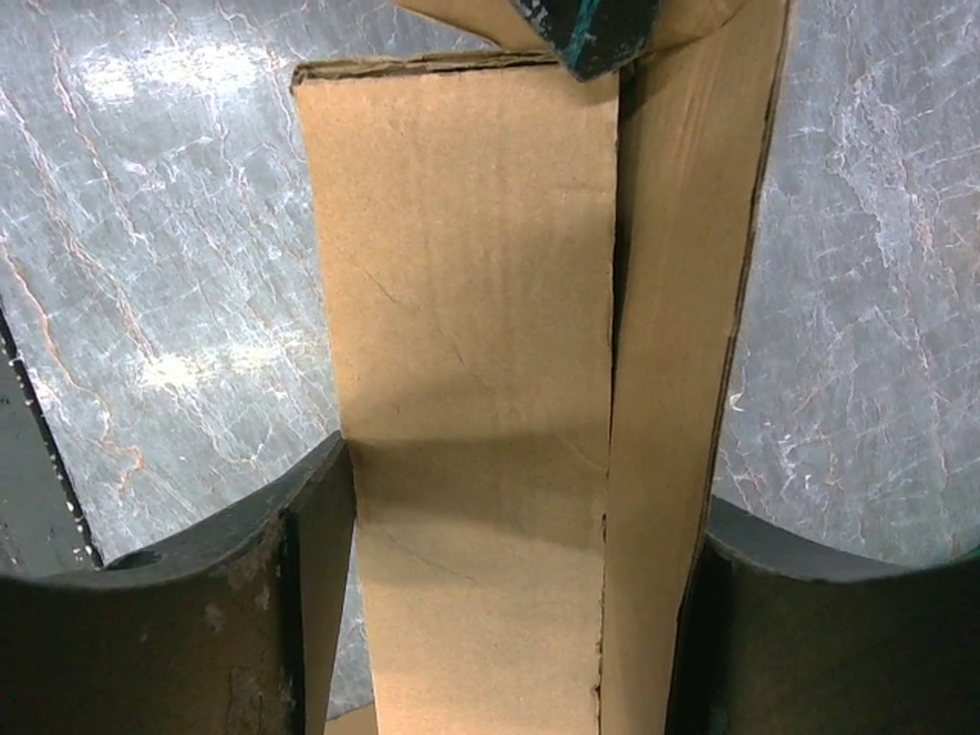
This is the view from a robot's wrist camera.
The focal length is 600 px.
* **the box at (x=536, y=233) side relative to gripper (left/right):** right
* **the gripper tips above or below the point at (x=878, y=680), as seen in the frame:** above
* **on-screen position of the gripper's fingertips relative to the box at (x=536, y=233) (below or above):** below
